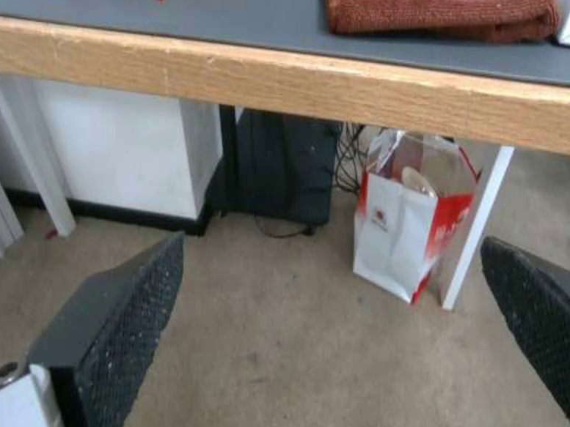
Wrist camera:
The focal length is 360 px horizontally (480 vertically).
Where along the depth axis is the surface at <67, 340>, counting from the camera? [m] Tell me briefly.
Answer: Approximately 0.074 m.
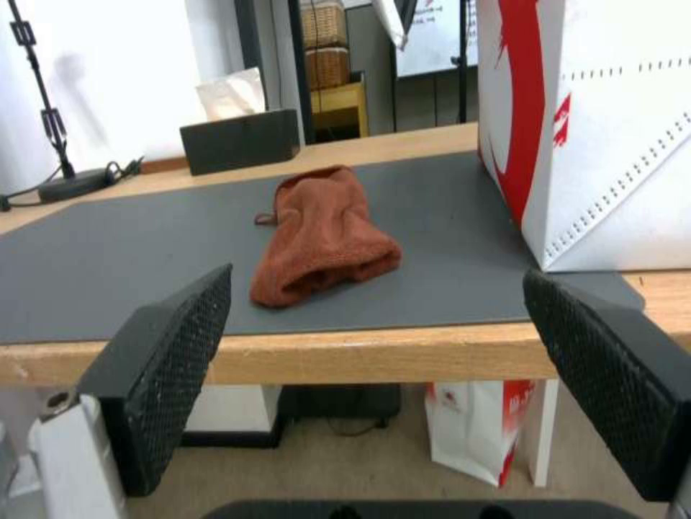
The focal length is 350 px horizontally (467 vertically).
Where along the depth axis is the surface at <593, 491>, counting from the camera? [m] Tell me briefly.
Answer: Approximately 0.948 m.
